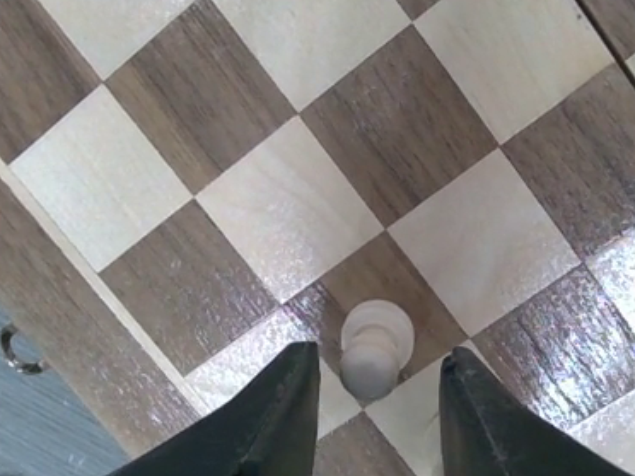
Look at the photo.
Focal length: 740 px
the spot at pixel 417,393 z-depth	17 cm
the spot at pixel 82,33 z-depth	16 cm
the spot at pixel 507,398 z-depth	11 cm
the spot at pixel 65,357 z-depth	18 cm
